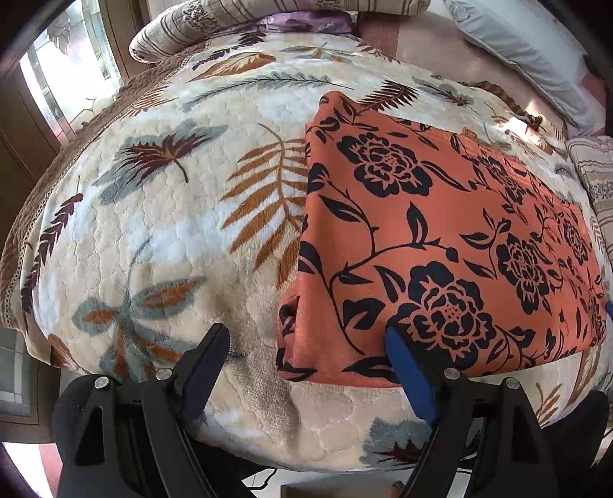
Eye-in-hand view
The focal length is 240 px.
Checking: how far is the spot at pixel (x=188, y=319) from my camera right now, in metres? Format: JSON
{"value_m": 0.13}
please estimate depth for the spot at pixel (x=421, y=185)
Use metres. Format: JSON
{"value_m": 0.16}
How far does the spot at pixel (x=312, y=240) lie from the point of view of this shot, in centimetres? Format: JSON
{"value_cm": 13}
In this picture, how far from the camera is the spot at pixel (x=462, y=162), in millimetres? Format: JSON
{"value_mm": 184}
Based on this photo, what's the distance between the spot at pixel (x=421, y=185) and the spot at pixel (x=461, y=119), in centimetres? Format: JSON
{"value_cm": 28}
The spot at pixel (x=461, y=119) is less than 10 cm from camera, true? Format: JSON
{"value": false}
